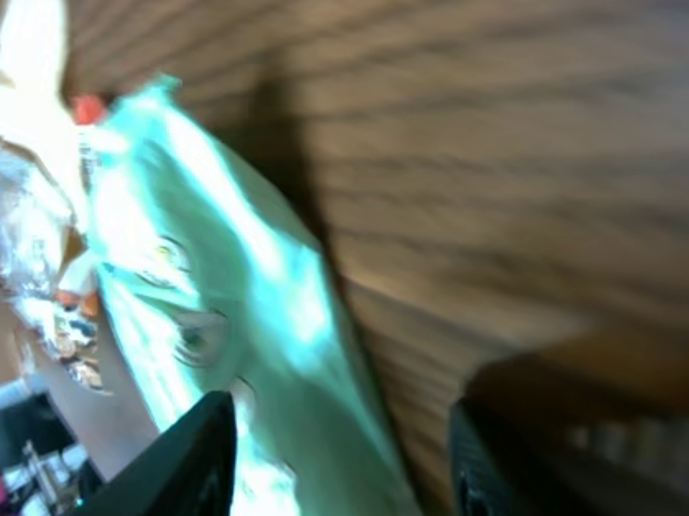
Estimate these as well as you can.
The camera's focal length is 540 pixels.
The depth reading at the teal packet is eleven centimetres.
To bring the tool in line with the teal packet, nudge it left.
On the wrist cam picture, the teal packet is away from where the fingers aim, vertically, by one centimetre up.
